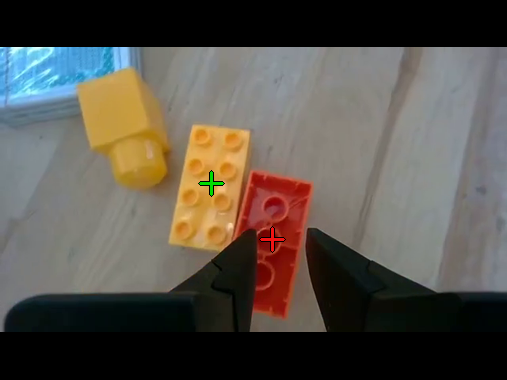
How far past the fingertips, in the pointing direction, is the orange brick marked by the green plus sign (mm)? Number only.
28
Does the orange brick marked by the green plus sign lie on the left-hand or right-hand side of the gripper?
left
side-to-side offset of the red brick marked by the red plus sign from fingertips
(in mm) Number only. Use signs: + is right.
-3
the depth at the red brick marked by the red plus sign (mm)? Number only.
111
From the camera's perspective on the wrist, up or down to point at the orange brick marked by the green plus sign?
up
